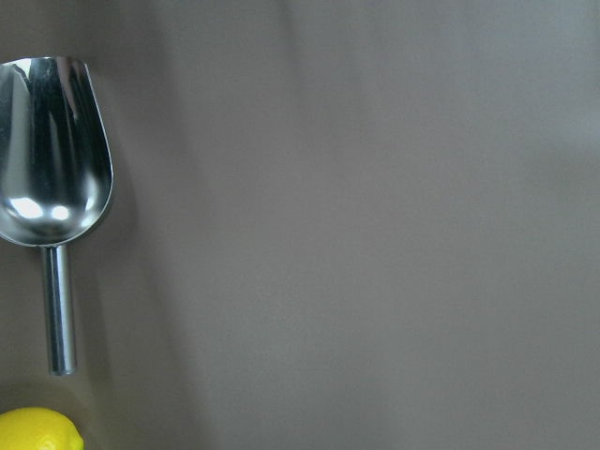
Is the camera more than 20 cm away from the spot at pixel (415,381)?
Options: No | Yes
Yes

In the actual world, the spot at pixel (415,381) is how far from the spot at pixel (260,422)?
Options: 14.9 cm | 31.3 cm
14.9 cm

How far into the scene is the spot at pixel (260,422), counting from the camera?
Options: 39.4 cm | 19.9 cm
39.4 cm

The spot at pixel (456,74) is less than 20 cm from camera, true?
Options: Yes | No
No

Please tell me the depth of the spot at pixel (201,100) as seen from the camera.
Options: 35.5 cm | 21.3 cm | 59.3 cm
35.5 cm

